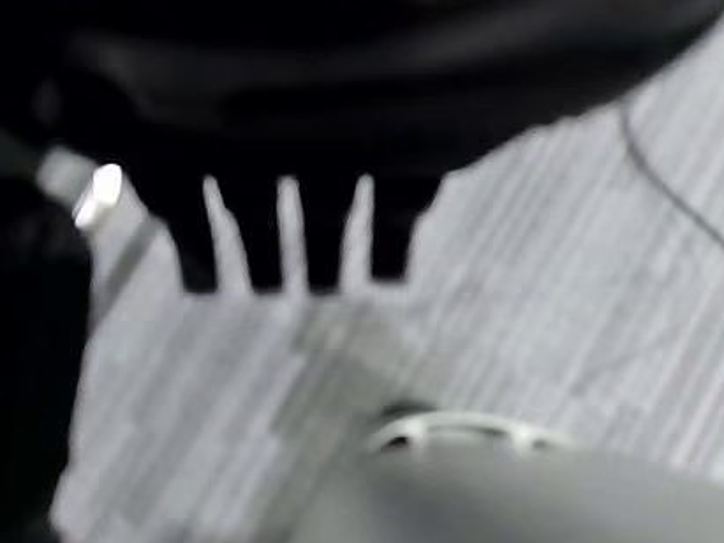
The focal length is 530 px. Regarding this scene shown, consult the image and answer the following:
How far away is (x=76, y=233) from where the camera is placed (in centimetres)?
6.3

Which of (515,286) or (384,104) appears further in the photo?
(515,286)

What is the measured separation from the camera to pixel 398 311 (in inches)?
22.49

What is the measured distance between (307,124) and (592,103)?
0.035m

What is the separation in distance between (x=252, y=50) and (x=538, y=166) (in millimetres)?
613

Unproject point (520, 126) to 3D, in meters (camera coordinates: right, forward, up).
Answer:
(0.020, 0.070, 0.018)

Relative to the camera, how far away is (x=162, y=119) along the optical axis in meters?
0.061

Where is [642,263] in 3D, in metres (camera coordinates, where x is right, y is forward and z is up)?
(0.303, 0.605, 0.008)

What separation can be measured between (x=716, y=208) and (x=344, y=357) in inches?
17.47

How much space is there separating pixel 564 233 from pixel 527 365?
0.153 meters

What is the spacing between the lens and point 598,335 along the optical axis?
1.908 feet

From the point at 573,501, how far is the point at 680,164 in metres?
0.565

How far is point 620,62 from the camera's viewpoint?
63 millimetres

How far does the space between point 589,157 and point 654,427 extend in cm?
29.7

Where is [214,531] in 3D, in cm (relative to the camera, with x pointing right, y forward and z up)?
(-14.6, 51.0, -25.6)

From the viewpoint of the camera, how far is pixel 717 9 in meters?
0.065

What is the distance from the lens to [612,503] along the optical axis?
17.8cm

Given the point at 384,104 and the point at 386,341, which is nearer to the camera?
the point at 384,104

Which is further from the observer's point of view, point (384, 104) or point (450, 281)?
point (450, 281)

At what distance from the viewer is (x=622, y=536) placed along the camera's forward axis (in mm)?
162

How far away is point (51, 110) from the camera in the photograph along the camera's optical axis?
0.058 m
